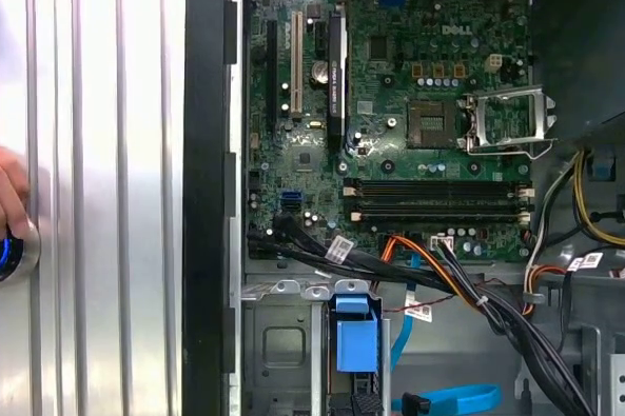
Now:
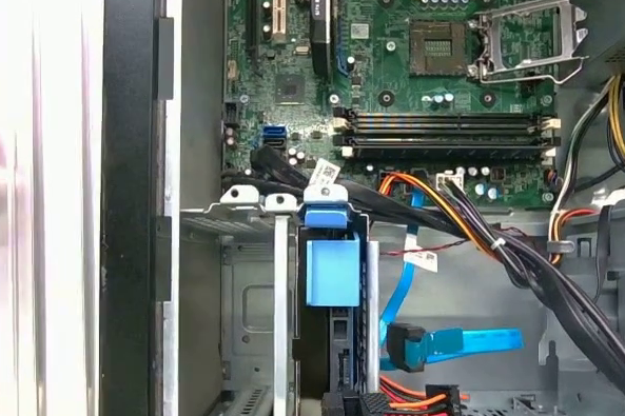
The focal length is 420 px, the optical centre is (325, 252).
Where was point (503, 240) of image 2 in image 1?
[486, 298]
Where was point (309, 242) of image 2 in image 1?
[339, 323]
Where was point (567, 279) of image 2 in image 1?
[537, 331]
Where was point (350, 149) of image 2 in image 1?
[358, 214]
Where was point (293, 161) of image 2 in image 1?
[308, 222]
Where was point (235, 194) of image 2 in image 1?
[281, 287]
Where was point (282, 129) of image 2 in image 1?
[299, 194]
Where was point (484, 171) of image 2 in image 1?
[471, 231]
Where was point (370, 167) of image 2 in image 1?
[374, 228]
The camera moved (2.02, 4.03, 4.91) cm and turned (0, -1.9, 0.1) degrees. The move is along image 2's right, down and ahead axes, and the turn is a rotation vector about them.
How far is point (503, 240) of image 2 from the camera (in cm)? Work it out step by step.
Match in image 1: (486, 298)
Lens distortion: small
With the camera's turn undone = (486, 298) rotated by (0, 1.9, -0.1) degrees = (502, 298)
Disparity in y = 298 - 240 = 58 px
Pixels from centre = 298 - 252 = 46 px
Depth = (focal length * move down - pixels from centre * move ahead) / disparity = (420 * 4.03 - 46 * 4.91) / 58 = (1692.6 - 225.86) / 58 = 1466.74 / 58 = 25.3 cm
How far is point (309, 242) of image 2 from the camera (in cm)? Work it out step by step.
Match in image 1: (339, 323)
Lens distortion: small
With the camera's turn undone = (339, 323) rotated by (0, 1.9, -0.1) degrees = (353, 323)
Disparity in y = 323 - 242 = 81 px
Pixels from centre = 323 - 252 = 71 px
Depth = (focal length * move down - pixels from centre * move ahead) / disparity = (420 * 4.03 - 71 * 4.91) / 81 = (1692.6 - 348.61) / 81 = 1343.99 / 81 = 16.6 cm
